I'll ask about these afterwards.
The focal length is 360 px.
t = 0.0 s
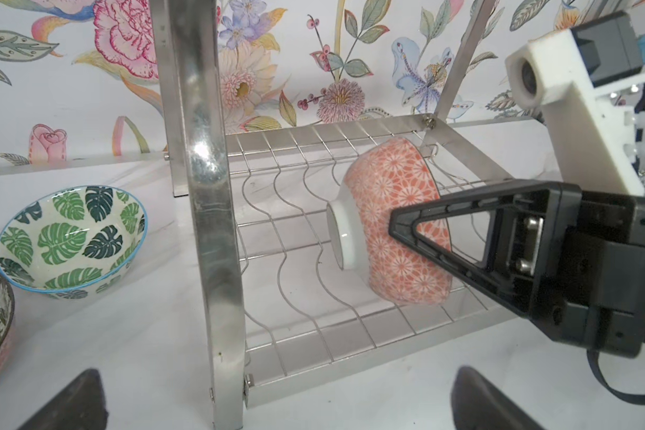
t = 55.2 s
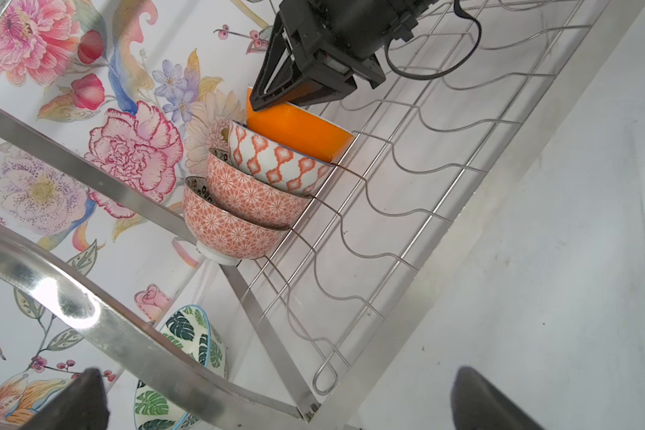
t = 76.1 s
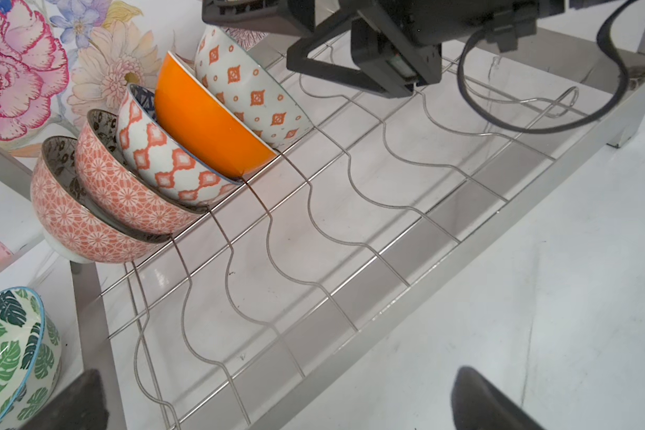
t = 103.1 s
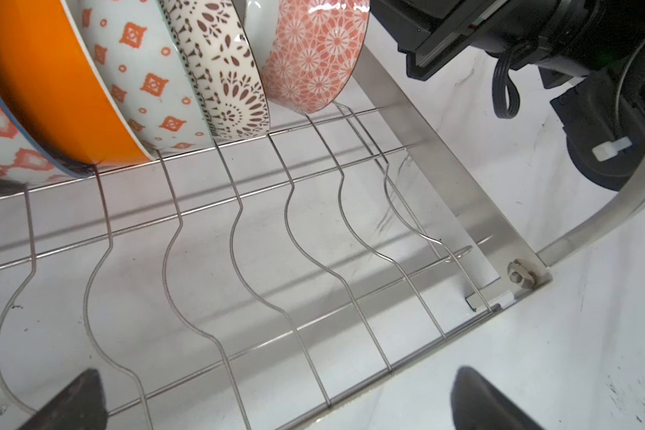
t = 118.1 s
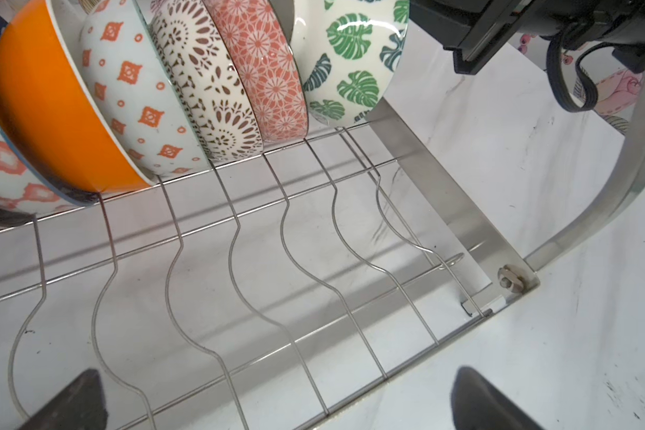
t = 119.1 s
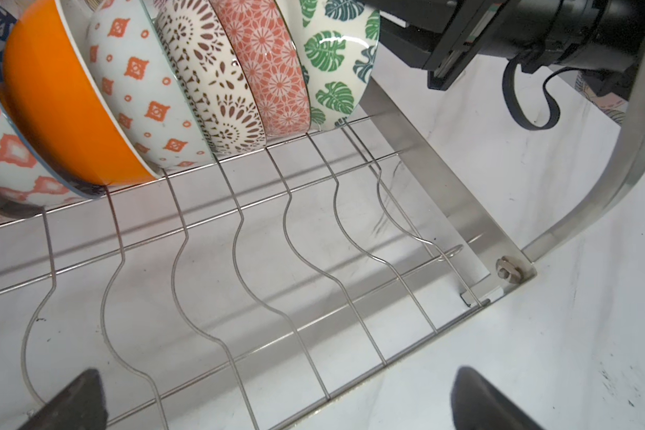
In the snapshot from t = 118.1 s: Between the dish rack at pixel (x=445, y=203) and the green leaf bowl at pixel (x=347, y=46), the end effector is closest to the green leaf bowl.
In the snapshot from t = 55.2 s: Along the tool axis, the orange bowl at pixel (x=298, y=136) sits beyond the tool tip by 23cm.
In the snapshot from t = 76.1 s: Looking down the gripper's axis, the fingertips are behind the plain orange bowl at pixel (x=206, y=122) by 17cm.
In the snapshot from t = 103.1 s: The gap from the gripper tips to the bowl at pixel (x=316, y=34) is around 16cm.
